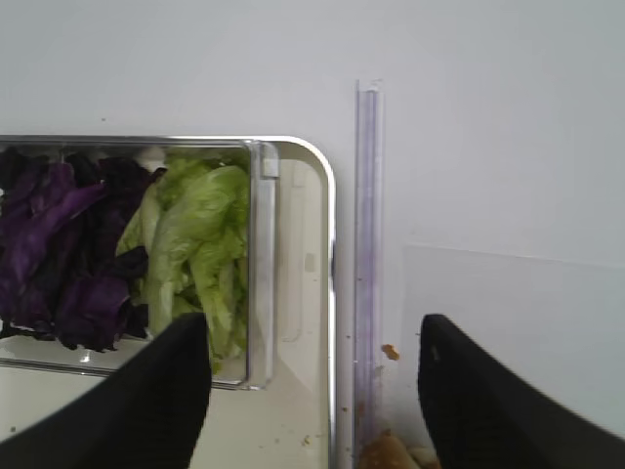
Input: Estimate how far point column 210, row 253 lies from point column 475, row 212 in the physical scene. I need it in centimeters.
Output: Around 15.8 cm.
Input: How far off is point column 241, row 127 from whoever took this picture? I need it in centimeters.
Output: Around 30.7 cm.
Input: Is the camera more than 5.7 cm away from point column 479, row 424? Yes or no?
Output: Yes.
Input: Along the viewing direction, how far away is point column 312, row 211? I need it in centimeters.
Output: Around 29.9 cm.
